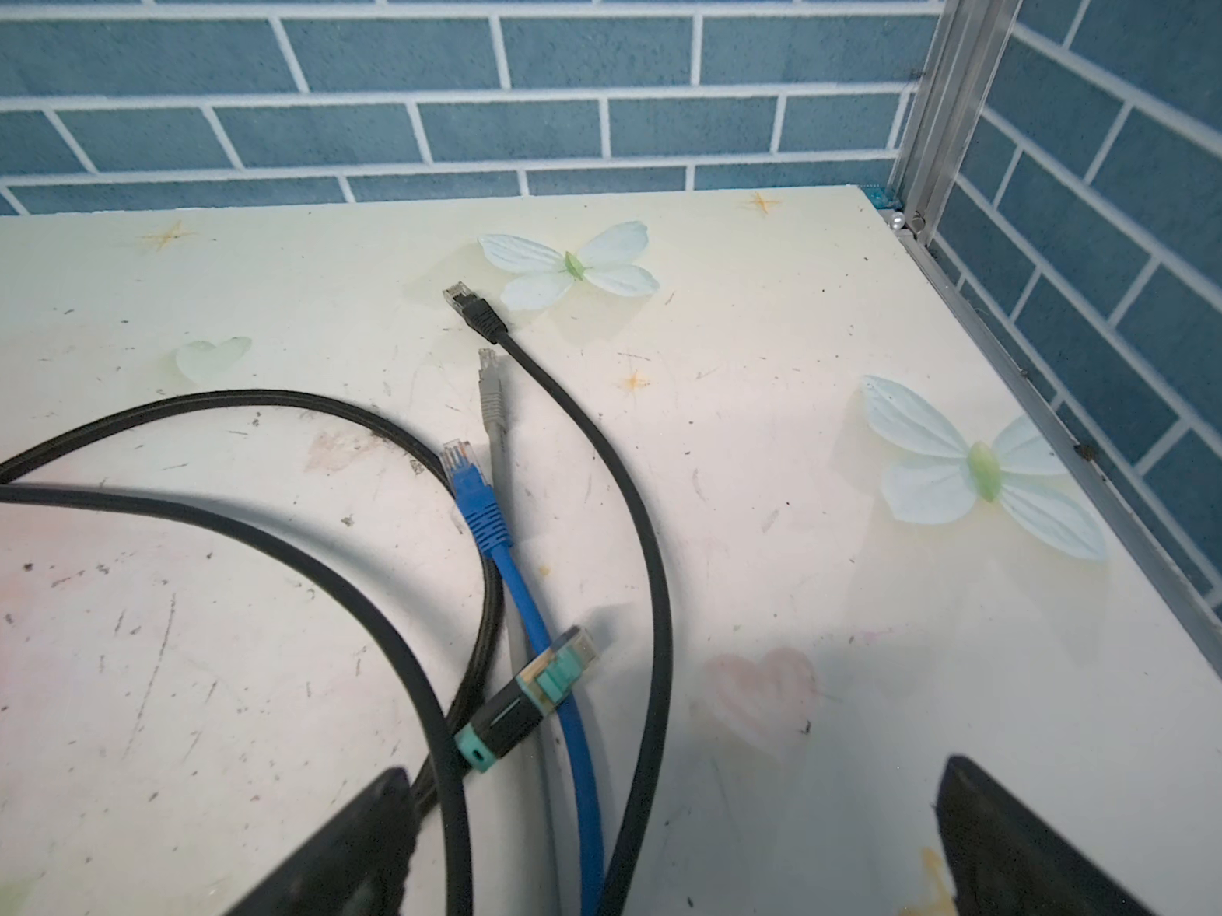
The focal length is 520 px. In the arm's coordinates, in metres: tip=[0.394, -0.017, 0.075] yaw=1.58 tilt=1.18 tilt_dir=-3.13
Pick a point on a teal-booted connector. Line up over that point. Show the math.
Teal-booted connector: pixel (529, 697)
Spot straight below the gripper: (665, 850)
Offset right in the image ≈ -0.038 m
Offset up in the image ≈ 0.031 m
Image right, in the arm's axes = (cos(yaw), sin(yaw)) = (cos(1.58), sin(1.58)) = (-0.009, 1.000)
Image up, in the arm's axes = (-sin(yaw), cos(yaw)) = (-1.000, -0.009)
Move = offset right · image right + offset up · image up = -0.038 · (-0.009, 1.000) + 0.031 · (-1.000, -0.009) = (-0.031, -0.038) m
Goal = tip + move = (0.394, -0.017) + (-0.031, -0.038) = (0.363, -0.055) m
Distance to move = √((-0.031)² + (-0.038)²) = 0.049 m
Lined up before the move (within 0.02 m)? 0.049 ≥ 0.02, so no
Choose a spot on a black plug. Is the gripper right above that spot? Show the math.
Black plug: pixel (467, 302)
Spot straight below the gripper: (665, 850)
Offset right in the image ≈ -0.102 m
Offset up in the image ≈ 0.224 m
Image right, in the arm's axes = (cos(yaw), sin(yaw)) = (cos(1.58), sin(1.58)) = (-0.009, 1.000)
Image up, in the arm's axes = (-sin(yaw), cos(yaw)) = (-1.000, -0.009)
Move = offset right · image right + offset up · image up = -0.102 · (-0.009, 1.000) + 0.224 · (-1.000, -0.009) = (-0.223, -0.104) m
Goal = tip + move = (0.394, -0.017) + (-0.223, -0.104) = (0.171, -0.121) m
Distance to move = √((-0.223)² + (-0.104)²) = 0.246 m
Lined up (within 0.02 m)? 0.246 ≥ 0.02, so no
